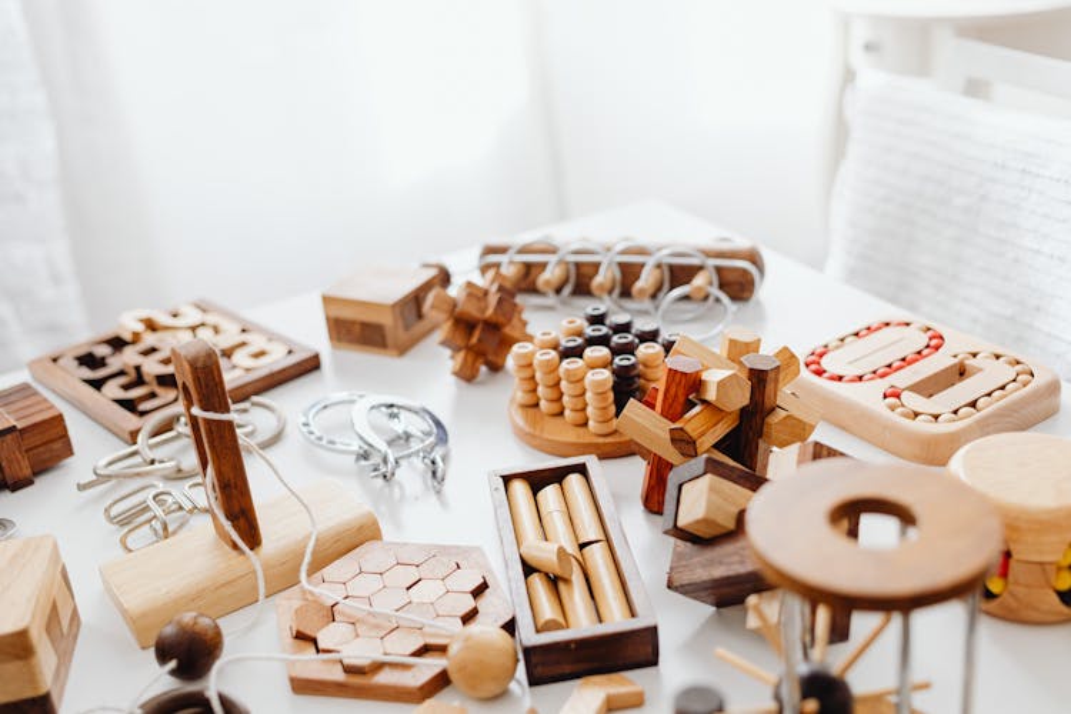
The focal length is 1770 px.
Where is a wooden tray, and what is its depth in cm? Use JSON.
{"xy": [134, 417], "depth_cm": 102.0}
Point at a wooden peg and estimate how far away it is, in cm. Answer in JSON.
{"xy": [216, 439], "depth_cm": 84.5}
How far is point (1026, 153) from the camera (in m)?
1.082
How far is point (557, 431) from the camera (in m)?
0.960
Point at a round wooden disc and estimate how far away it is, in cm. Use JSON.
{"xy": [861, 570], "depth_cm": 62.2}
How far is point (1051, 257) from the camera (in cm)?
106.1
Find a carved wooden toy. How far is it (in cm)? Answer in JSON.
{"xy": [209, 546], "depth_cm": 87.7}
